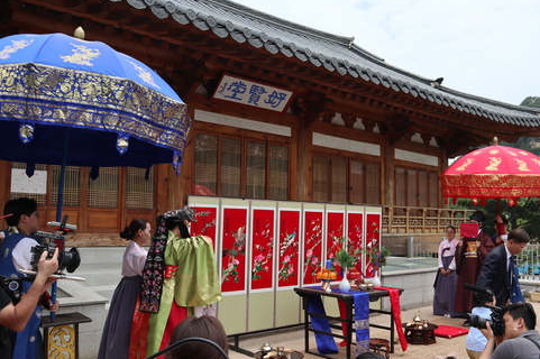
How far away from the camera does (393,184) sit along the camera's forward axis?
1154 centimetres

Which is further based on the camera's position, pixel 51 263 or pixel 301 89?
pixel 301 89

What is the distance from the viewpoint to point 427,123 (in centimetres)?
1136

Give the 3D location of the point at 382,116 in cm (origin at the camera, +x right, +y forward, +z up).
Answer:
(259, 1094, 146)

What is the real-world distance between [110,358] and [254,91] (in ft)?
17.2

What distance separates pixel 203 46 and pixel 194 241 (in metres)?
3.21

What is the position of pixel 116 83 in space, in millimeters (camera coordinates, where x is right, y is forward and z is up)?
(-1030, 3333, 645)

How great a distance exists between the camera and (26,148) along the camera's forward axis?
16.3 feet

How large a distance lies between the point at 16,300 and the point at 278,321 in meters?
4.74

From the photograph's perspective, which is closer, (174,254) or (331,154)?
(174,254)

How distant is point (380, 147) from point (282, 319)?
5.84 meters

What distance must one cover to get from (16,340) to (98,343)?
1.64 meters

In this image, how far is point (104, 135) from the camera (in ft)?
16.2

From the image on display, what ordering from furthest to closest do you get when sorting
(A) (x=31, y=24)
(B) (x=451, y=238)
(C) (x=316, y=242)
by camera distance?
(B) (x=451, y=238), (C) (x=316, y=242), (A) (x=31, y=24)

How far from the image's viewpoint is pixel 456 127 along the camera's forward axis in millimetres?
11854

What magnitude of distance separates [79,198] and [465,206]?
2414 cm

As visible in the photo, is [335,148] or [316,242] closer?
[316,242]

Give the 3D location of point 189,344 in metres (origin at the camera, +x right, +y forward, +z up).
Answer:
(-0.36, 2.15, -0.73)

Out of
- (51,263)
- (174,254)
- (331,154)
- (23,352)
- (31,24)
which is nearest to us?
(51,263)

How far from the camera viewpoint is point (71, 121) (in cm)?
325

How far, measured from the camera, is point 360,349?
5700 millimetres

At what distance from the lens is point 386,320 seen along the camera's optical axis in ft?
26.8

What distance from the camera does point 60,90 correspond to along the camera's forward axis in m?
3.25
